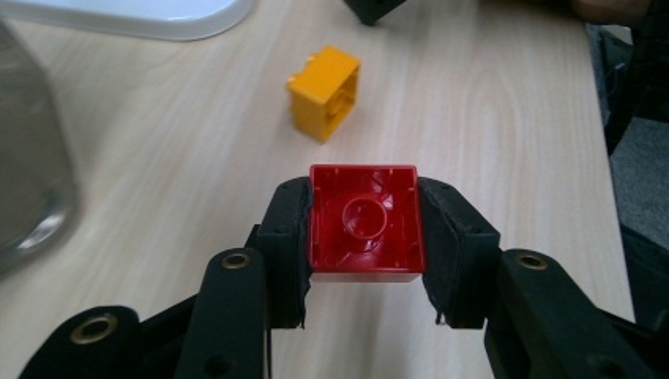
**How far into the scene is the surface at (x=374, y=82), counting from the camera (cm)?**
It's roughly 19.4 cm from the lens.

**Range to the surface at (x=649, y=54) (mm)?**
Maybe 188 mm.

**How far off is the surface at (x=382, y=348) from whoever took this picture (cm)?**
Roughly 13.5 cm from the viewpoint.

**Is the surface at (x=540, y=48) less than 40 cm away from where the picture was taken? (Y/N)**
Y

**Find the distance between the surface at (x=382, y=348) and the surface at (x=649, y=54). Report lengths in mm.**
Estimated: 214 mm.

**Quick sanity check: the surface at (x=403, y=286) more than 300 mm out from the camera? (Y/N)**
N

